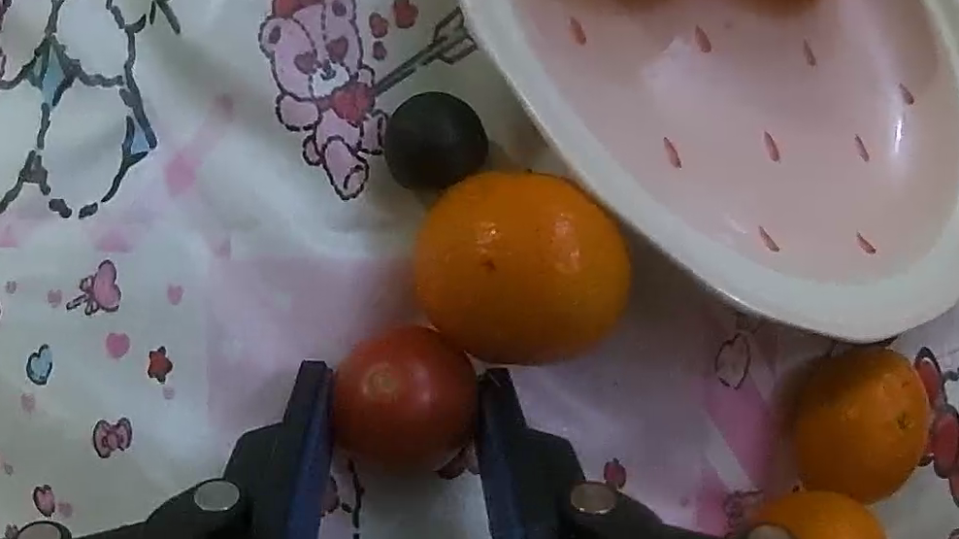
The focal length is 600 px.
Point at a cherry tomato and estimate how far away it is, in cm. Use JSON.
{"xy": [406, 391], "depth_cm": 10.5}
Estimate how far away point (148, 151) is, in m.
0.13
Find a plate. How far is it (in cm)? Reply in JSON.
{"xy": [810, 151], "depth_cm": 14.4}
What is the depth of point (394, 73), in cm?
13.7
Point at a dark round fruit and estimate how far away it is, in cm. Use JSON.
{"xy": [438, 142], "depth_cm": 12.4}
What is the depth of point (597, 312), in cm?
10.7
